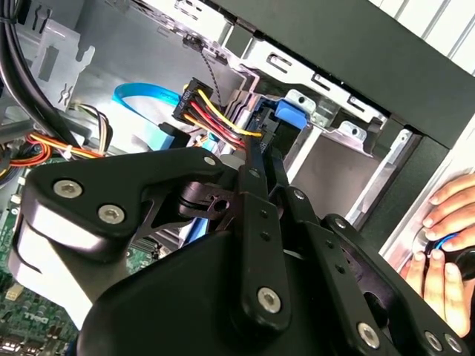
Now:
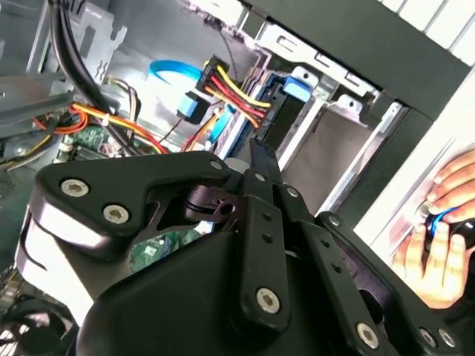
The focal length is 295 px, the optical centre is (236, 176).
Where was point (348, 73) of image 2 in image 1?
[351, 97]
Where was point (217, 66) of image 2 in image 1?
[198, 90]
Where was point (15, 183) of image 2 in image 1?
out of view
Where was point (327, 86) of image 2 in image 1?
[325, 111]
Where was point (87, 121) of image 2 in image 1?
[50, 152]
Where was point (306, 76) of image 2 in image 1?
[301, 99]
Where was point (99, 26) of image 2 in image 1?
[63, 46]
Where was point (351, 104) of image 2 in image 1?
[354, 132]
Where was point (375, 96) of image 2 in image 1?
[382, 122]
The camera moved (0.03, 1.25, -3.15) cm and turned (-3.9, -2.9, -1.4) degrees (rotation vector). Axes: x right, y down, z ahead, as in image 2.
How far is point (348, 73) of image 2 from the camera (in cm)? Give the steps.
In image 1: (351, 97)
Lens distortion: small
Corrected for the turn = (351, 97) rotated by (3.9, 2.9, 1.4) degrees = (373, 76)
Shift in x = 373 - 348 = 25 px
Pixels from centre = 373 - 236 = 137 px
Depth = (focal length * move right - pixels from centre * move ahead) / shift = (295 * 0.03 - 137 * (-3.15)) / 25 = (8.85 - (-431.55)) / 25 = 440.4 / 25 = 17.6 cm
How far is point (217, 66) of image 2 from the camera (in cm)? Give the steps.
In image 1: (198, 90)
Lens distortion: small
Corrected for the turn = (198, 90) rotated by (3.9, 2.9, 1.4) degrees = (215, 67)
Shift in x = 215 - 217 = -2 px, too small to triangulate
Estimated depth ≈ 18.7 cm
